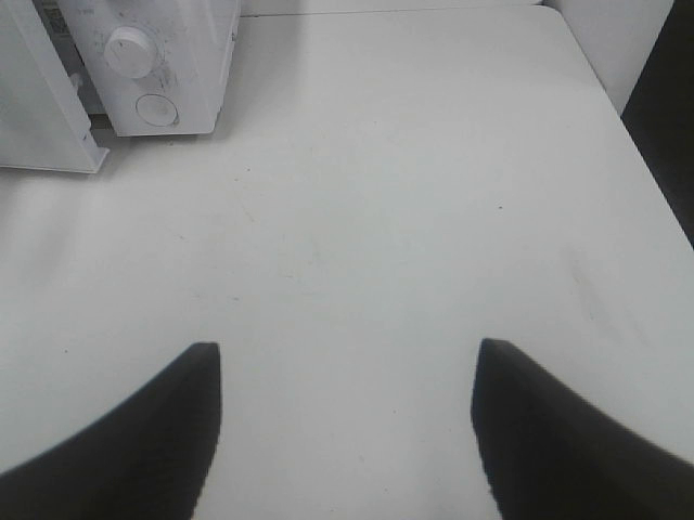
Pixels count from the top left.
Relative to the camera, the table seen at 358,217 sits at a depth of 0.473 metres.
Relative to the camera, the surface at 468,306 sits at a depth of 0.412 metres.
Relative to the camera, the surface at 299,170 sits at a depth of 0.512 metres.
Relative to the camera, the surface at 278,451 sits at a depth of 0.345 metres.
